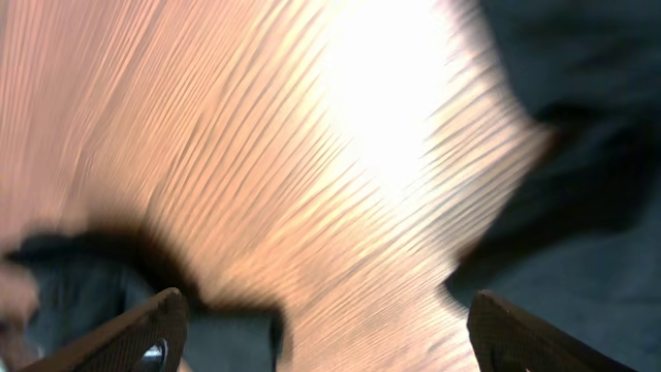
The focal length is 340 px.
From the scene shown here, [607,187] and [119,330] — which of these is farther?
[607,187]

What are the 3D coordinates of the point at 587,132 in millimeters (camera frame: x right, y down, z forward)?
(150, -30, 192)

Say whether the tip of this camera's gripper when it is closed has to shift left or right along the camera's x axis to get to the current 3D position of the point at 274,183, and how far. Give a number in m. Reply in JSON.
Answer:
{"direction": "left", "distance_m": 0.047}

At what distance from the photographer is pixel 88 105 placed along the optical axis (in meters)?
0.358

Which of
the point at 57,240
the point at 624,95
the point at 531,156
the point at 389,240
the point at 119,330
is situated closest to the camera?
the point at 119,330

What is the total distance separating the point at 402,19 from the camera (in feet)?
0.709

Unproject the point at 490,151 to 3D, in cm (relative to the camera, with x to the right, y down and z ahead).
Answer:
(10.7, -2.2, 22.0)

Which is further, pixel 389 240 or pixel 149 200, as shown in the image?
pixel 149 200

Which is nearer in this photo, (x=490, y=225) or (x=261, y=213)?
(x=490, y=225)

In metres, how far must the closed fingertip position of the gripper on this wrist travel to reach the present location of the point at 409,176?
0.168

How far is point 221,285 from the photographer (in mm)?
363

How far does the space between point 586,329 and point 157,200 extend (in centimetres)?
39.0

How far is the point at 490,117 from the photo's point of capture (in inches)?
8.41

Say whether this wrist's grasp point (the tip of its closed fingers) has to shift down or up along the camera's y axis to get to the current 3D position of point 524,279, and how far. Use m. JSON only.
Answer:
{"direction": "down", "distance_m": 0.025}

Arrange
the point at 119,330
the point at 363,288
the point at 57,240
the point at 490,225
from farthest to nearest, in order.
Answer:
the point at 57,240, the point at 363,288, the point at 490,225, the point at 119,330

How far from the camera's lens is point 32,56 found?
0.369 m

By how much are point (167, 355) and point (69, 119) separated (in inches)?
15.93

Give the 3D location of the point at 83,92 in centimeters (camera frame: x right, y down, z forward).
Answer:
(-26.1, -9.9, 35.5)

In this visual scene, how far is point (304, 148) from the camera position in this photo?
0.894 ft

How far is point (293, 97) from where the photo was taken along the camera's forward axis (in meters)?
0.263

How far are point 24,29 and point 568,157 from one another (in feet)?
1.712

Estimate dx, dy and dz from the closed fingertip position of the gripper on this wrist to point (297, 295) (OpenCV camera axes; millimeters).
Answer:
(-28, 72, 229)

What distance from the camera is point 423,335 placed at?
0.283 metres

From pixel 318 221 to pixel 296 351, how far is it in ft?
0.516

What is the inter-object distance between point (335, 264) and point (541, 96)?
0.649ft

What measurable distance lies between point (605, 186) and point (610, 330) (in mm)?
99

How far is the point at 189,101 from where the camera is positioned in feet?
0.996
